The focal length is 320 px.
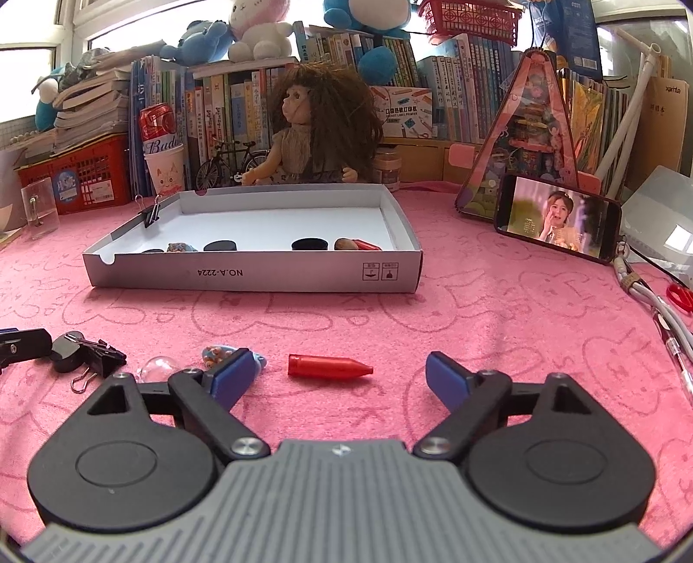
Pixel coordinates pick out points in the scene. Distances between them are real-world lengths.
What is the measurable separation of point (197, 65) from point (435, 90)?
0.487 m

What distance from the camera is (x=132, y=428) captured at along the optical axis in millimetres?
53

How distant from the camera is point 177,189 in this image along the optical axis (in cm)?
52.8

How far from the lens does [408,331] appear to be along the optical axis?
206mm

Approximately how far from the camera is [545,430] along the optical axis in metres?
0.054

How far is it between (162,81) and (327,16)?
0.347 metres

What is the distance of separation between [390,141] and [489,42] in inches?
12.57

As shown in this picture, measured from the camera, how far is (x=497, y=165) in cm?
37.6

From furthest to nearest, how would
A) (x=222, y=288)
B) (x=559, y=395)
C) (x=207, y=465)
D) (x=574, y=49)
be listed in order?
(x=574, y=49) > (x=222, y=288) > (x=559, y=395) > (x=207, y=465)

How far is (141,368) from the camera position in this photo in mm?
153

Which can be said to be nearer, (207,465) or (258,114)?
(207,465)

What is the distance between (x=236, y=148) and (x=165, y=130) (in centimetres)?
15.0

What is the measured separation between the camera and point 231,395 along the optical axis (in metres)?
0.108

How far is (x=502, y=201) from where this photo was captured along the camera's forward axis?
0.364m

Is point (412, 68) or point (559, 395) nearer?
point (559, 395)

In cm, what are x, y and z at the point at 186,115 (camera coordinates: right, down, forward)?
(-31.0, -31.7, 53.1)

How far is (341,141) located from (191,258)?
1.004 feet

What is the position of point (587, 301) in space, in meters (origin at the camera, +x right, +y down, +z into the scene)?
(0.221, 0.023, 0.230)

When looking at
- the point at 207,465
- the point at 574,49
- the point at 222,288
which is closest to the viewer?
the point at 207,465

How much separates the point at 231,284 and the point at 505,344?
0.203 metres

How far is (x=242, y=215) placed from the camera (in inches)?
16.31

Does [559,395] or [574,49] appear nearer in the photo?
[559,395]

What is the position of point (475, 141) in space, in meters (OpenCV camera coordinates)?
(0.263, -0.265, 0.563)
